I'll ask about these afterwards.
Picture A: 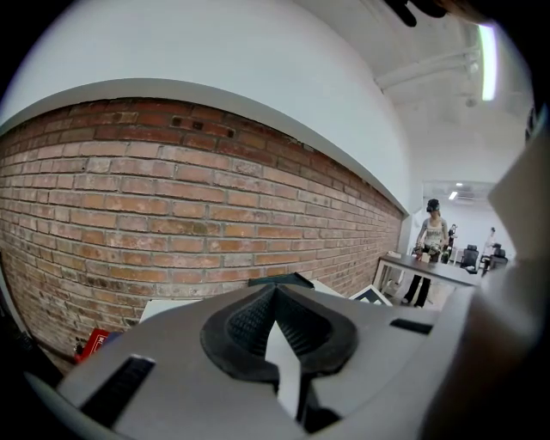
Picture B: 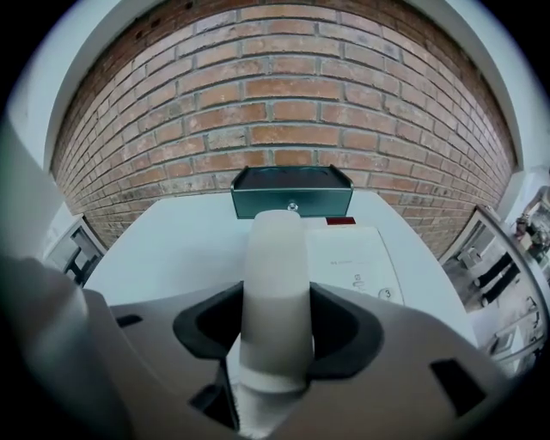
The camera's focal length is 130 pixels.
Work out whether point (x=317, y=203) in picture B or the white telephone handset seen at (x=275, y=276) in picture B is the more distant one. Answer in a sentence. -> In terms of distance to the camera, between point (x=317, y=203) in picture B and the white telephone handset seen at (x=275, y=276) in picture B the larger belongs to point (x=317, y=203) in picture B.
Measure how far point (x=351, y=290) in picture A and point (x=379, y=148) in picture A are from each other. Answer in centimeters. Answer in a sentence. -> A straight line from point (x=351, y=290) in picture A to point (x=379, y=148) in picture A would be 121.5 centimetres long.
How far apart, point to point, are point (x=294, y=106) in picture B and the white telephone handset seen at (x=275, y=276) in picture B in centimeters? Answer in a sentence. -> The vector from point (x=294, y=106) in picture B to the white telephone handset seen at (x=275, y=276) in picture B has a length of 35.8 centimetres.
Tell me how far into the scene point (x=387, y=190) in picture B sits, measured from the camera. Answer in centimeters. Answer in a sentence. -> Seen from the camera, point (x=387, y=190) in picture B lies at a depth of 37.7 centimetres.
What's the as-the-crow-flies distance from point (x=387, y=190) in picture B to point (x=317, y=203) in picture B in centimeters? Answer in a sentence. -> The real-world distance between point (x=387, y=190) in picture B and point (x=317, y=203) in picture B is approximately 34.2 centimetres.
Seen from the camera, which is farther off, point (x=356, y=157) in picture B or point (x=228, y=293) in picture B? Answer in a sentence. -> Of point (x=356, y=157) in picture B and point (x=228, y=293) in picture B, the more distant from the viewpoint is point (x=356, y=157) in picture B.
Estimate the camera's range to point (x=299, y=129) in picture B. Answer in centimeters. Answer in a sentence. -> Relative to the camera, point (x=299, y=129) in picture B sits at a depth of 29.1 centimetres.
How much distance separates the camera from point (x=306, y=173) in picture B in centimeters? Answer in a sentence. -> The camera is separated from point (x=306, y=173) in picture B by 30.7 centimetres.
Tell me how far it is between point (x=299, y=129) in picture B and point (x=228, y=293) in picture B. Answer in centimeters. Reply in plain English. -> Straight-line distance, point (x=299, y=129) in picture B to point (x=228, y=293) in picture B: 36.1 centimetres.
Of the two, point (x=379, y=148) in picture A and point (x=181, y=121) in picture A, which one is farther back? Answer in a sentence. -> Comparing how far point (x=379, y=148) in picture A and point (x=181, y=121) in picture A are from the camera, the farther is point (x=379, y=148) in picture A.
